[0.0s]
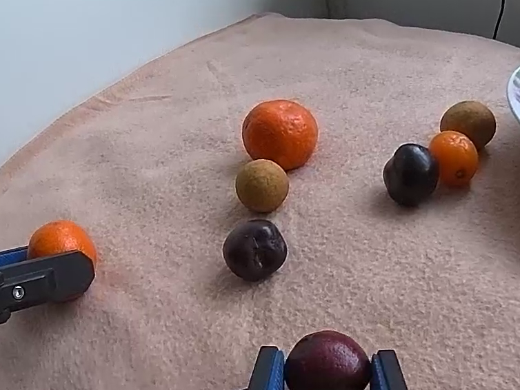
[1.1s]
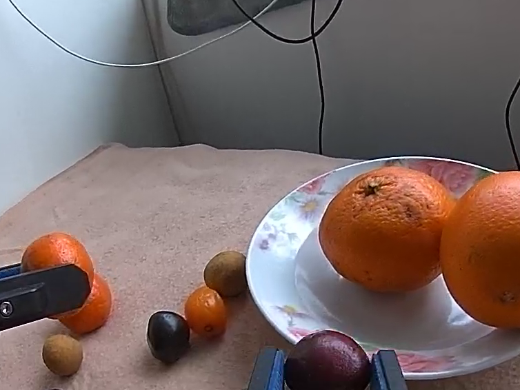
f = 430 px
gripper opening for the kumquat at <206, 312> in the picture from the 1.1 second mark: 2.8 cm
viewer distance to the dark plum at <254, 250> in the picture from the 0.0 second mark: 16.1 cm
